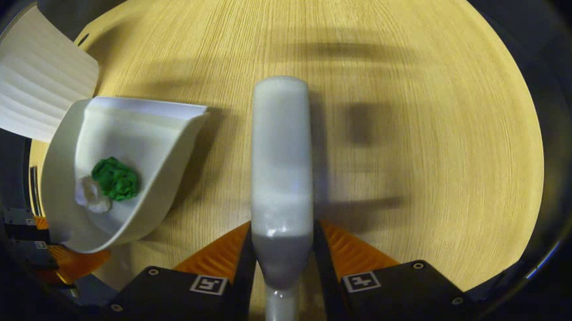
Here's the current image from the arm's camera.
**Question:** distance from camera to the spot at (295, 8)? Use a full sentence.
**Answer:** The distance from the camera to the spot at (295, 8) is 19.6 cm.

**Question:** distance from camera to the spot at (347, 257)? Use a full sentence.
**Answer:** The distance from the camera to the spot at (347, 257) is 10.0 cm.

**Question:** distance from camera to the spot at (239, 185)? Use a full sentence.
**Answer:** The distance from the camera to the spot at (239, 185) is 17.6 cm.

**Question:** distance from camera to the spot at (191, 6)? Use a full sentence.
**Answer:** The distance from the camera to the spot at (191, 6) is 22.1 cm.

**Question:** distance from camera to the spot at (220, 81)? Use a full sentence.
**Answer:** The distance from the camera to the spot at (220, 81) is 19.2 cm.

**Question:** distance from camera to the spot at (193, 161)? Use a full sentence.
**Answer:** The distance from the camera to the spot at (193, 161) is 18.4 cm.

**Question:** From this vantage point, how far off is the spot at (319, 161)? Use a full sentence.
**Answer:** The depth of the spot at (319, 161) is 17.1 cm.

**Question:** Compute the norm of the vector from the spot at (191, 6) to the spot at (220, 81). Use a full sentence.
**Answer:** Going straight from the spot at (191, 6) to the spot at (220, 81) covers 20.7 cm.

